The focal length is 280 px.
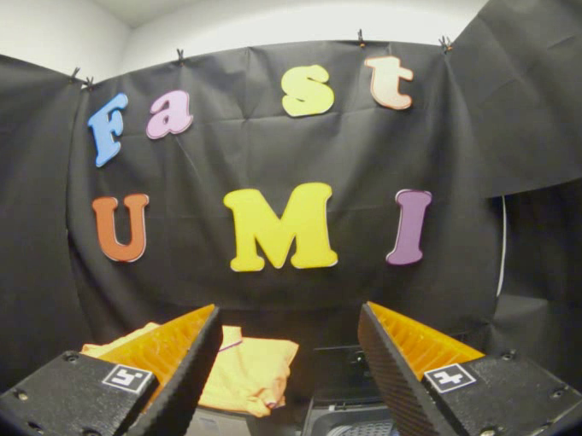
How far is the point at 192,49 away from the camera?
1235 millimetres

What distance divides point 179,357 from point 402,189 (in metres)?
0.86

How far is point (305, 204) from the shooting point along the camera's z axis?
0.87m

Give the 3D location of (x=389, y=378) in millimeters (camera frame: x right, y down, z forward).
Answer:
(40, 78, 91)

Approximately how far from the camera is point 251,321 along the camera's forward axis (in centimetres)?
90.6

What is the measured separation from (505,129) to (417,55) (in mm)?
519

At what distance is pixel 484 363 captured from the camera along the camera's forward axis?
0.213ft

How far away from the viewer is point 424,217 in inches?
33.23

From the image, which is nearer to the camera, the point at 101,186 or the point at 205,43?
the point at 101,186

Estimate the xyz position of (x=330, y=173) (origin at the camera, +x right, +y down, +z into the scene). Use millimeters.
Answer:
(124, -161, 858)

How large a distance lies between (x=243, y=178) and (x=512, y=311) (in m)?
1.04

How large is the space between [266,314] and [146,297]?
496 millimetres

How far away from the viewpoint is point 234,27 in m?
1.23

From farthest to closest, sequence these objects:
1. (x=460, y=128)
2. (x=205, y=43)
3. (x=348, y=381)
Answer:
(x=205, y=43)
(x=460, y=128)
(x=348, y=381)

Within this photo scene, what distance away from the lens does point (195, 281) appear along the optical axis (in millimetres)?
932

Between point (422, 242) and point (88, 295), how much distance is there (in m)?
1.41

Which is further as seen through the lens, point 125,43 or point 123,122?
point 125,43

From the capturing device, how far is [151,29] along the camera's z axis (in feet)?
4.46

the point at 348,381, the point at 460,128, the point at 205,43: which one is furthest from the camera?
the point at 205,43

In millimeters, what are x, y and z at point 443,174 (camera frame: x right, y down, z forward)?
(517, -163, 824)

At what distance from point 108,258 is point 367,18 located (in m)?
1.86

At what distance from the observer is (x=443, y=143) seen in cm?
82.0

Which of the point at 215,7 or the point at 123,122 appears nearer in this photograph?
the point at 123,122
